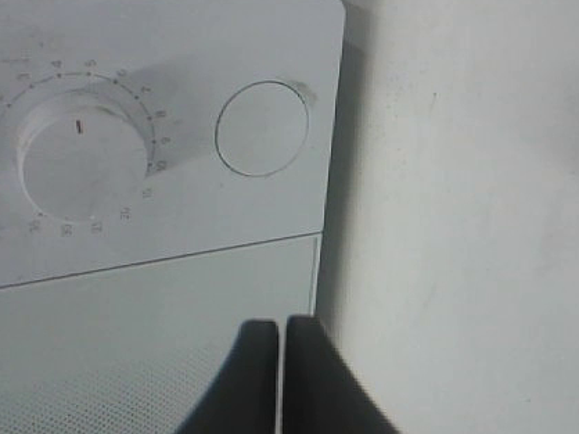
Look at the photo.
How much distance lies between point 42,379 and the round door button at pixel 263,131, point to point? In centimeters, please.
11.9 centimetres
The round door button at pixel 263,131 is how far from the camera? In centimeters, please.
24.1 centimetres
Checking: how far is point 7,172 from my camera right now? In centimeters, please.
20.9 centimetres
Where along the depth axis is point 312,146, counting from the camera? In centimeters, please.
25.3 centimetres
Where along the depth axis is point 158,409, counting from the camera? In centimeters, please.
28.0 centimetres
